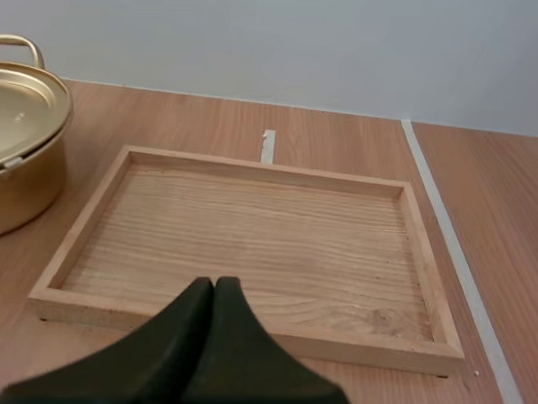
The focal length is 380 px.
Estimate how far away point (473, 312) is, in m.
0.268
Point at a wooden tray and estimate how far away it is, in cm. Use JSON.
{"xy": [329, 251], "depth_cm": 29.0}
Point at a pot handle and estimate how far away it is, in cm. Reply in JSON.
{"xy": [5, 39], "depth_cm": 33.2}
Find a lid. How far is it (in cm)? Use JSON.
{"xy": [9, 107], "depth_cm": 28.6}
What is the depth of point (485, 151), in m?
0.430
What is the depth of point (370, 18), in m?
0.392
